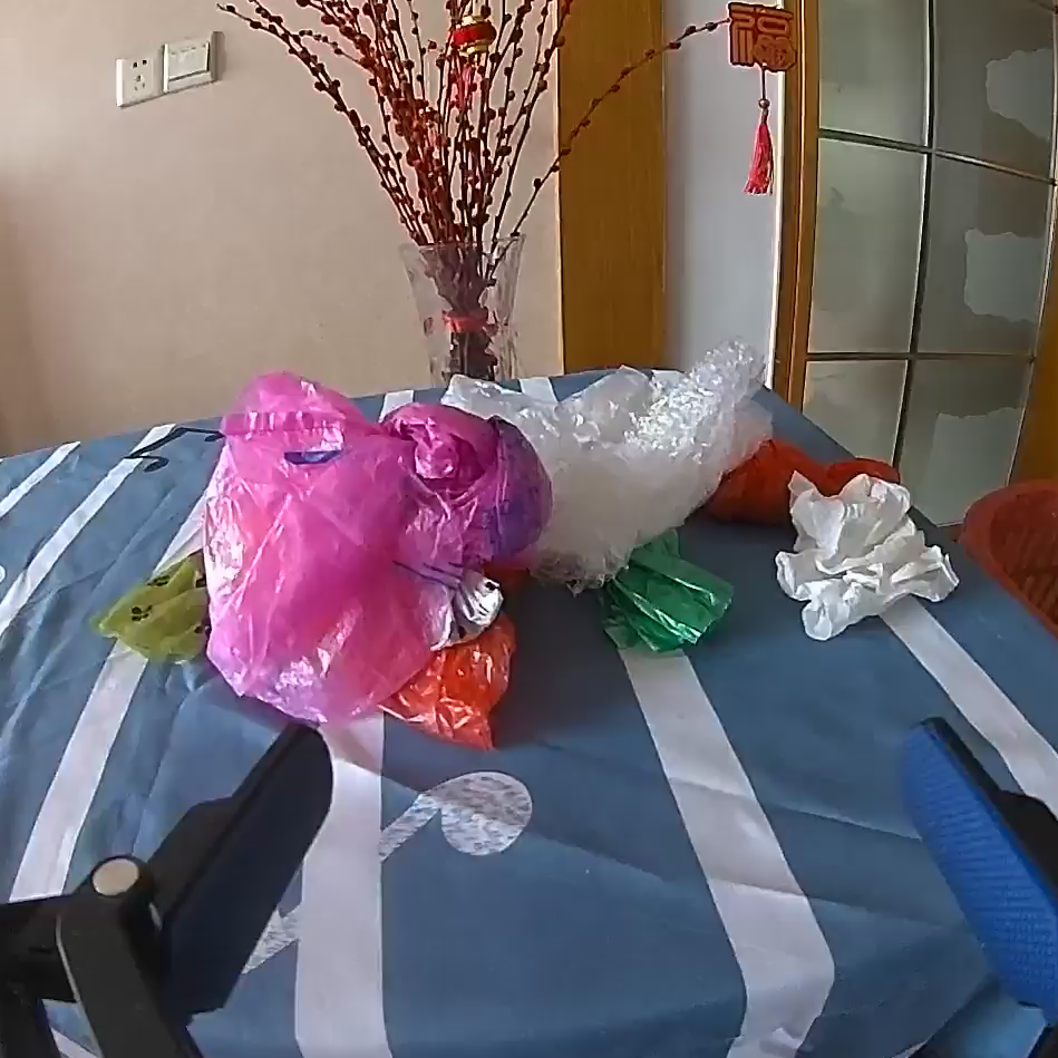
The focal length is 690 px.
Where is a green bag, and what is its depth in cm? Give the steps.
Pixel: (665, 599)
Endpoints: (618, 648), (697, 566)
Size in the image = sqrt((697 - 618)**2 + (648 - 566)**2) = 114 px
Real size ~ 5.3 cm
Distance from the camera = focal length * real size / size in the image = 690 * 5.3 / 114 = 32.1 cm
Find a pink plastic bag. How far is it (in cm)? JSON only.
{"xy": [324, 537], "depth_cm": 23.5}
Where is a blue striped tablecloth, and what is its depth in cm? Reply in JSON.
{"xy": [514, 929], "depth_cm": 18.0}
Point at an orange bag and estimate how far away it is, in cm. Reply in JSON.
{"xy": [458, 678], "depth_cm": 25.3}
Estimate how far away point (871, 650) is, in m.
0.296
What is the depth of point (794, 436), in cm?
52.2
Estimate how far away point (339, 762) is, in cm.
23.5
